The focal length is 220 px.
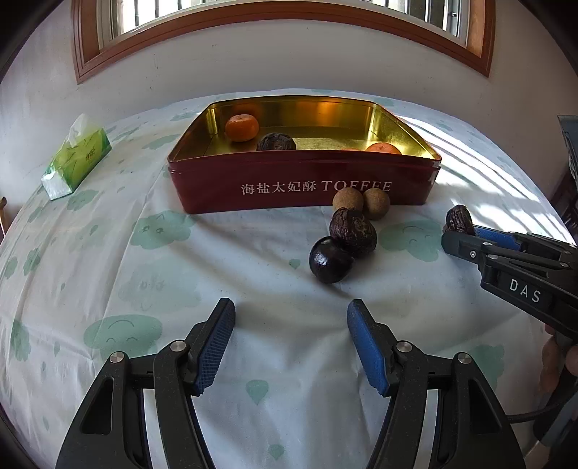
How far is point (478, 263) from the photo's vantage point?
10.9cm

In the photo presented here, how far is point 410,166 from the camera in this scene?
0.152m

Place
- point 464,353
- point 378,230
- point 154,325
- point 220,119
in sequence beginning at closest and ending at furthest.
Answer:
point 464,353 → point 154,325 → point 378,230 → point 220,119

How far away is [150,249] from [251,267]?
0.085 metres

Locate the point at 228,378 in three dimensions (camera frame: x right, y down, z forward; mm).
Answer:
(-32, 70, 97)

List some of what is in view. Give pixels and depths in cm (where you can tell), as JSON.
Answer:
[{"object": "green tissue pack", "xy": [77, 158]}, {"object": "wrinkled dark fruit", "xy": [353, 232], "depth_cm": 13.5}, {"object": "red toffee tin", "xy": [289, 188], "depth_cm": 16.5}, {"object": "cloth-covered table", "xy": [108, 252], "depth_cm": 14.6}, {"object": "smooth dark fruit", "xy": [330, 260], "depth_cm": 12.5}]

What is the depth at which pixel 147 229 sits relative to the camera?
0.163 m

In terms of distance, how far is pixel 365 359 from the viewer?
0.086 m

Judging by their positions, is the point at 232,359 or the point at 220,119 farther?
the point at 220,119

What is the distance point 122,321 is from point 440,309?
0.214 meters

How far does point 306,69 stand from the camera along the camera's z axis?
0.500 m

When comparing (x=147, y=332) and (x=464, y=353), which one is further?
(x=147, y=332)

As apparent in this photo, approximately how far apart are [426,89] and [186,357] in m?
0.882

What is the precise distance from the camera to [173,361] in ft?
0.207

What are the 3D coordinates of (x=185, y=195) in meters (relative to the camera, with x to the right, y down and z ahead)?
(-0.084, -0.039, 0.161)

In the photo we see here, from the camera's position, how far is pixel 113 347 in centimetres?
9.8

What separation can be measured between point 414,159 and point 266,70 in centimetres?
58.4

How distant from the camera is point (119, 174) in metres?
0.228
